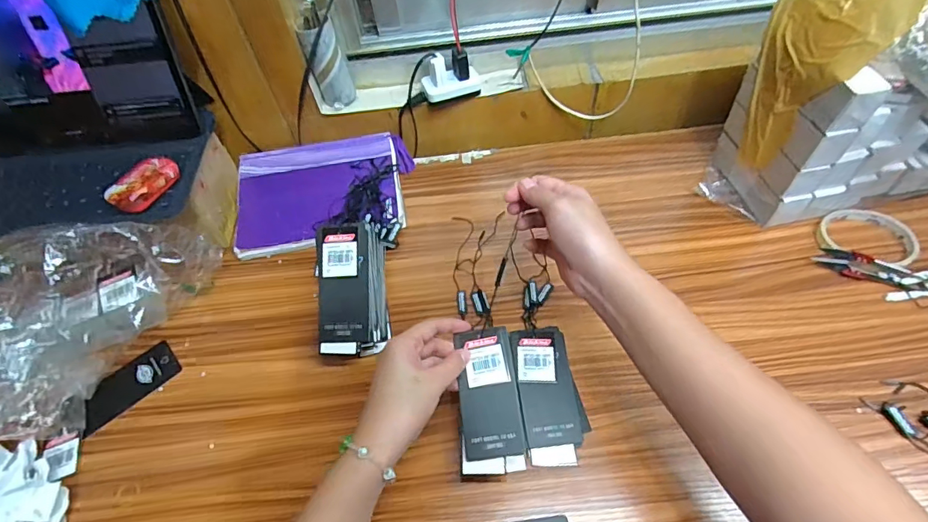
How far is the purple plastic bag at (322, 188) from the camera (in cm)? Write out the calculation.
Edge pixels: (237, 196), (414, 168)
True size ≈ 22.9 cm
Size in the image = sqrt((414 - 237)^2 + (196 - 168)^2) = 179 px
Focal length ≈ 470 px
Distance = focal length * true size / size in the image = 470 * 22.9 / 179 = 60.1 cm
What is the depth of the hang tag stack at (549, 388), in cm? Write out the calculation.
Edge pixels: (541, 327), (562, 466)
True size ≈ 13.0 cm
Size in the image = sqrt((562 - 541)^2 + (466 - 327)^2) = 141 px
Distance = focal length * true size / size in the image = 470 * 13.0 / 141 = 43.3 cm
